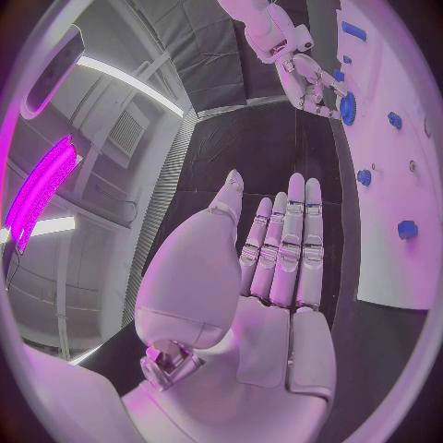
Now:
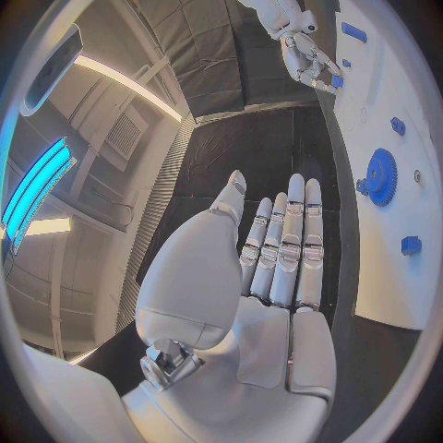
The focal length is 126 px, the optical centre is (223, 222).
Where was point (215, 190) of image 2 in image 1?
[219, 184]
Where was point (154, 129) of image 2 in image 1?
[156, 125]
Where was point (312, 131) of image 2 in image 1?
[314, 124]
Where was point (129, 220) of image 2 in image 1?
[133, 216]
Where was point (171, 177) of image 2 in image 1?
[174, 172]
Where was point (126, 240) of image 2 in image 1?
[131, 236]
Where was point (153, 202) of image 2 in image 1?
[157, 198]
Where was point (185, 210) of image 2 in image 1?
[189, 205]
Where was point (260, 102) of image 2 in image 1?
[262, 96]
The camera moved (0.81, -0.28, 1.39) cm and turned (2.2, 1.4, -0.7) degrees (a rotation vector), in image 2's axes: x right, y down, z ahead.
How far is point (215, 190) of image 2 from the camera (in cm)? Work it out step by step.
In image 1: (219, 184)
Lens distortion: too large to triangulate
Depth: about 95.0 cm
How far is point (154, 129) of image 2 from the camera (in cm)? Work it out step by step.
In image 1: (156, 125)
Lens distortion: too large to triangulate
Depth: about 196.0 cm
